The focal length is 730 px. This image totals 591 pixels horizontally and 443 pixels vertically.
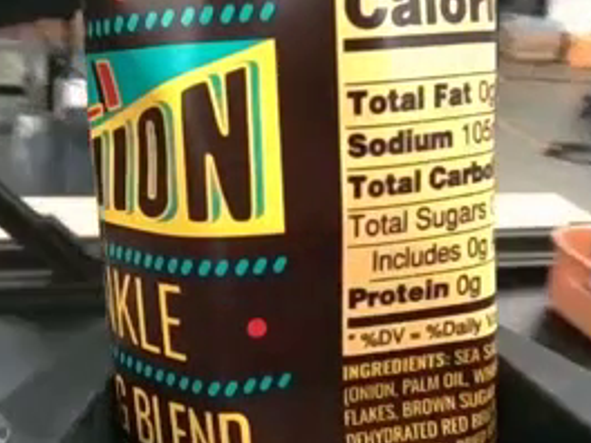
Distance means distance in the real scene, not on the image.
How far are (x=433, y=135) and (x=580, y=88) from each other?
18.587ft

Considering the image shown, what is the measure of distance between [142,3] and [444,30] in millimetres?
28

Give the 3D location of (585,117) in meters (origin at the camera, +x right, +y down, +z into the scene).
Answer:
(1.784, -0.644, 4.647)

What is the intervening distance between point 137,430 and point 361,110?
0.133 ft

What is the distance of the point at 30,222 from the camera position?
46.5 centimetres

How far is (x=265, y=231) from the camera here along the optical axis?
6.7cm

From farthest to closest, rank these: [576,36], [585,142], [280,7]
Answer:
1. [576,36]
2. [585,142]
3. [280,7]

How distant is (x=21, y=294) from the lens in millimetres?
488

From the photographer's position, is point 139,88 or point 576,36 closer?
point 139,88

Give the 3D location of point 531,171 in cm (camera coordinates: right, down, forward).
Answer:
(116.1, -24.9, 370.1)

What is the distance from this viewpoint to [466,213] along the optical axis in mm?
73

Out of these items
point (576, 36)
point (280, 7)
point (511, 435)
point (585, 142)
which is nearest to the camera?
point (280, 7)

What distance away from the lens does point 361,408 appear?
0.233ft

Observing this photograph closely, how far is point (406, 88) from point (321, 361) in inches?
1.05

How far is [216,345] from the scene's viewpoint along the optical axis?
6.9 centimetres

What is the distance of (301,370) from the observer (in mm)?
69

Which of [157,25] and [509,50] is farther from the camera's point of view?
[509,50]

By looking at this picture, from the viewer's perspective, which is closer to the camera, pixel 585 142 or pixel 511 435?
pixel 511 435

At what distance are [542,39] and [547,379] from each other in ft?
18.73

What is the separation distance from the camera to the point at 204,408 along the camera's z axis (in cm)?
7.0

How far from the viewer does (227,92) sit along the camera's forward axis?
64 millimetres

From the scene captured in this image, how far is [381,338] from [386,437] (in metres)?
0.01

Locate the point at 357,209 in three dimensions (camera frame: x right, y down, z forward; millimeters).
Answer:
(5, -1, 68)
